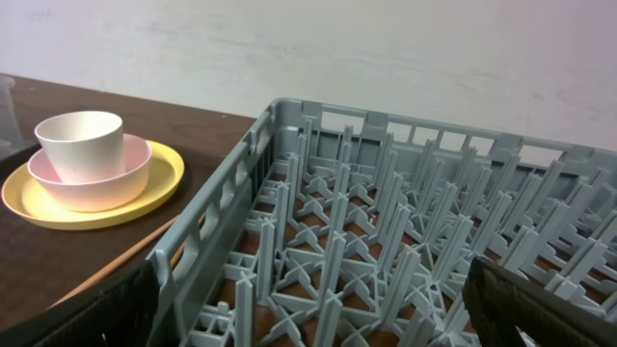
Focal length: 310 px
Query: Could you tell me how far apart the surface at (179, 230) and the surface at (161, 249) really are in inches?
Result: 0.7 inches
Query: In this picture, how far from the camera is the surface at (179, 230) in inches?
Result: 8.0 inches
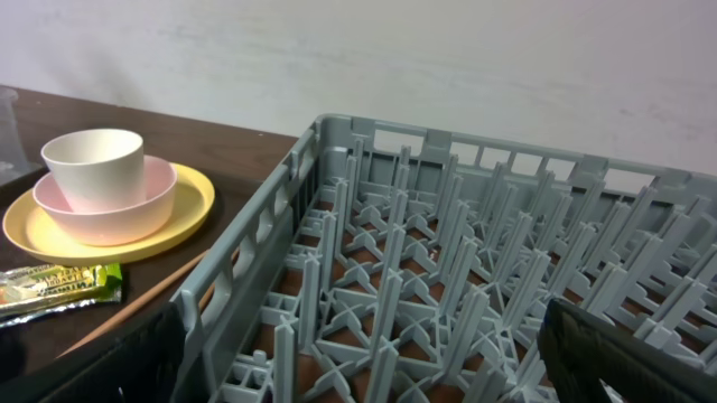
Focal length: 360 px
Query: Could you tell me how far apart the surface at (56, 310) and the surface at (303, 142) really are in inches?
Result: 9.5 inches
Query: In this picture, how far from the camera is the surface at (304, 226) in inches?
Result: 15.4 inches
